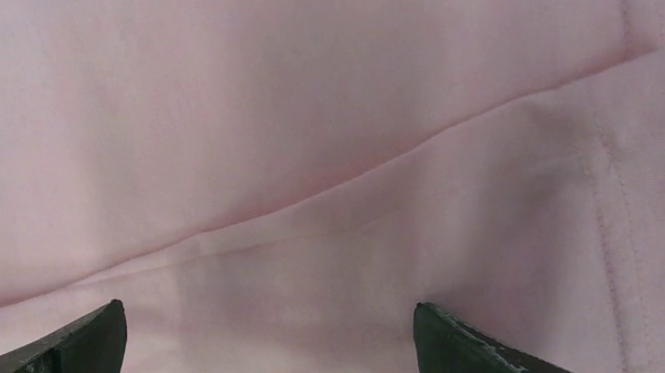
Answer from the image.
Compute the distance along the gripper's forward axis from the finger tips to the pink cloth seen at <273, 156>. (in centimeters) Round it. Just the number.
4
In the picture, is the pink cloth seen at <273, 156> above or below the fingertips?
above
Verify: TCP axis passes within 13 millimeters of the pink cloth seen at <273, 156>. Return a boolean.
false
